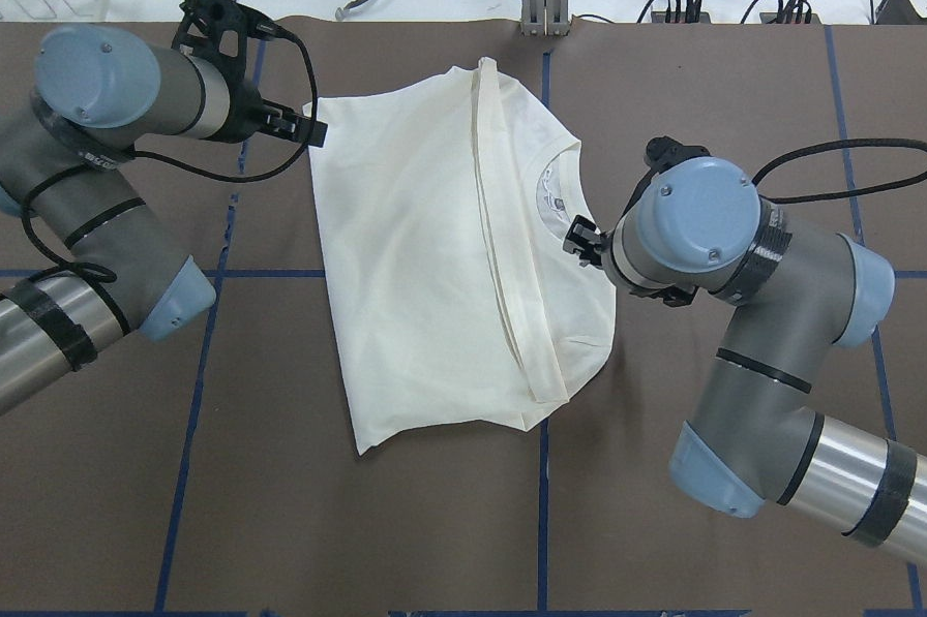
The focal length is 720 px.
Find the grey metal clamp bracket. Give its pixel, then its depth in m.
(543, 12), 0.990 m
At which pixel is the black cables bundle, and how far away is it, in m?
(794, 5), 1.127 m
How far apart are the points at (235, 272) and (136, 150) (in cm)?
27.4
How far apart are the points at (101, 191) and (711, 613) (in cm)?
69.7
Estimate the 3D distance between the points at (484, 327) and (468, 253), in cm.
10.3
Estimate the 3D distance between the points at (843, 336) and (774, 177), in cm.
47.5
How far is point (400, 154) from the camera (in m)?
0.939
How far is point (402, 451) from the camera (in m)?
0.819
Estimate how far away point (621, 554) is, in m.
0.784
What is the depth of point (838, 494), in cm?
51.2
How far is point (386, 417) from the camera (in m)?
0.804
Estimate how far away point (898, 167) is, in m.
0.955
